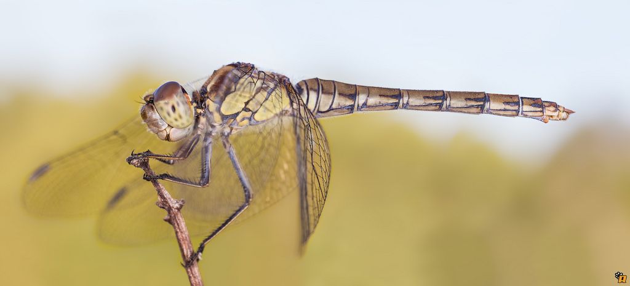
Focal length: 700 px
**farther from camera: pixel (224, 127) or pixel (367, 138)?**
It would be pixel (367, 138).

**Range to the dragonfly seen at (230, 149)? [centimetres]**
Roughly 6.5 cm.

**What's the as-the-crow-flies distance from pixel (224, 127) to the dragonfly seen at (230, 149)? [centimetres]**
Around 0.3 cm.

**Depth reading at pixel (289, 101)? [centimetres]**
It's roughly 6.2 cm from the lens.

